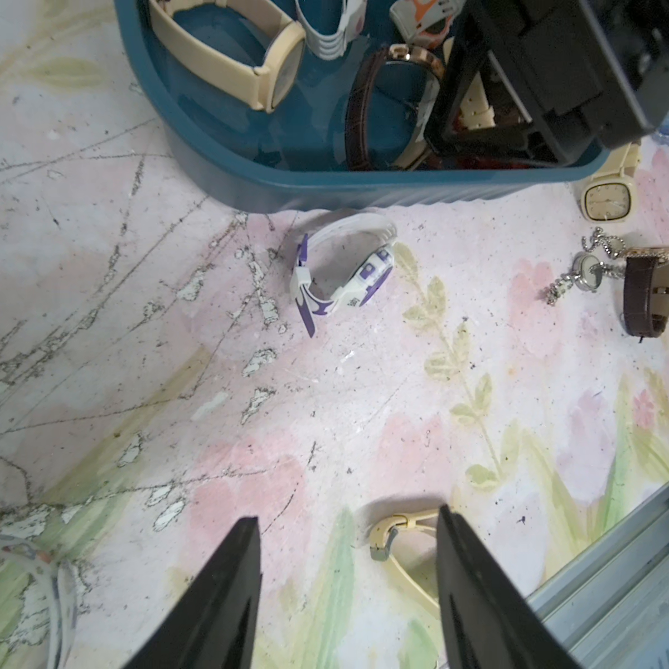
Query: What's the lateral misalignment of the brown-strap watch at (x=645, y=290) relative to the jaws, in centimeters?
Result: Right: 22.3 centimeters
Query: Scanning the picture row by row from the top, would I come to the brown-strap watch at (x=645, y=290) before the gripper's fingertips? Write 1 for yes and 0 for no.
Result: 1
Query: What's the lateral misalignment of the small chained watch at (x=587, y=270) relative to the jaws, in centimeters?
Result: Right: 18.1 centimeters
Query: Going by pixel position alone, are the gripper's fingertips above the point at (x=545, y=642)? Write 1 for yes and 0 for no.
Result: 1
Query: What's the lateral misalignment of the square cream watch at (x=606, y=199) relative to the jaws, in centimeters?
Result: Right: 19.0 centimeters
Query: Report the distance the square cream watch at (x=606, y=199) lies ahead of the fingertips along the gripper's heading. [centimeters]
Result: Around 22.4 centimeters
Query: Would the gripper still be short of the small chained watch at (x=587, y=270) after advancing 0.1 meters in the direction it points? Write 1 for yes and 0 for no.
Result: 1
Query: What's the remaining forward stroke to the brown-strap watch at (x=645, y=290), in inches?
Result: Around 7.9 inches
